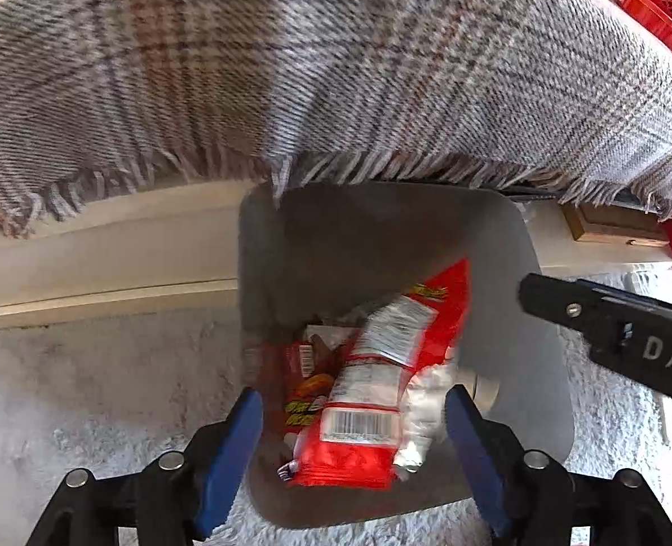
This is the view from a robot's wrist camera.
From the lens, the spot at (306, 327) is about 16.4 centimetres away.
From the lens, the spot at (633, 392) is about 42.4 centimetres away.
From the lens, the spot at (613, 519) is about 4.1 centimetres away.
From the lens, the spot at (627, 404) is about 41.3 centimetres away.
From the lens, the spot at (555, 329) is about 19.0 centimetres away.
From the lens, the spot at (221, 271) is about 33.9 centimetres away.
